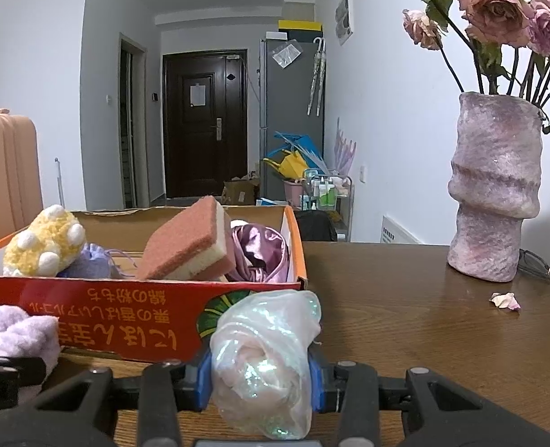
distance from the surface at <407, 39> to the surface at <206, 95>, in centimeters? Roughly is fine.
385 cm
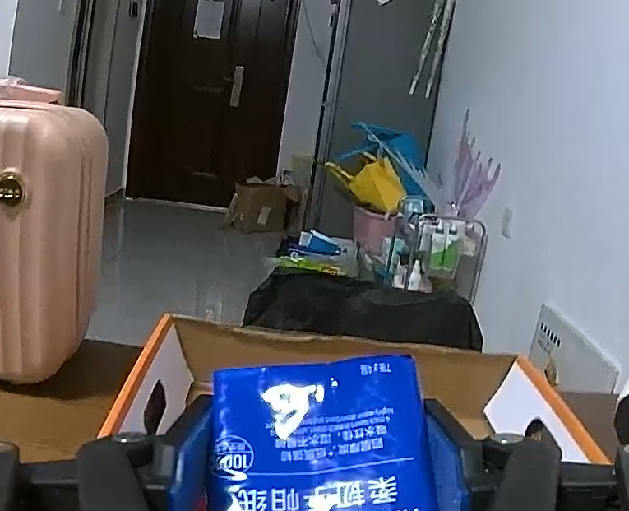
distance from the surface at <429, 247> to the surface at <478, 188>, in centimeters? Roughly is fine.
40 cm
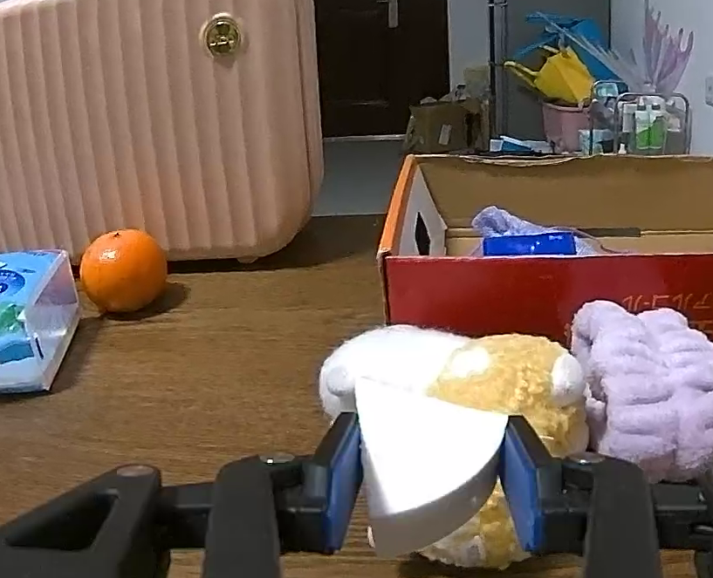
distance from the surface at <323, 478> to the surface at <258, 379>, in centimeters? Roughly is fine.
26 cm
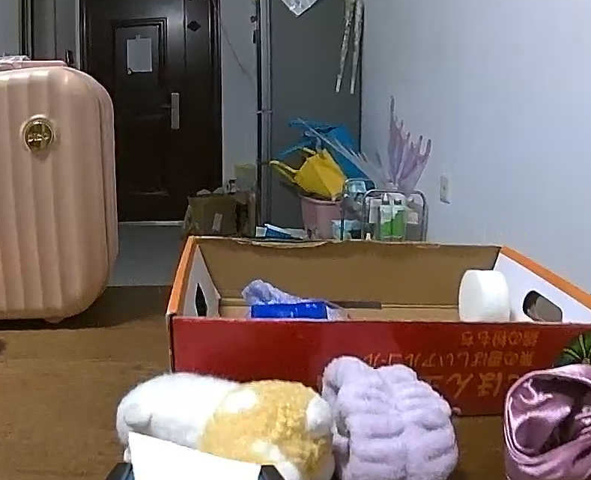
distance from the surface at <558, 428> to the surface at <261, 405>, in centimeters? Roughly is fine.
15 cm
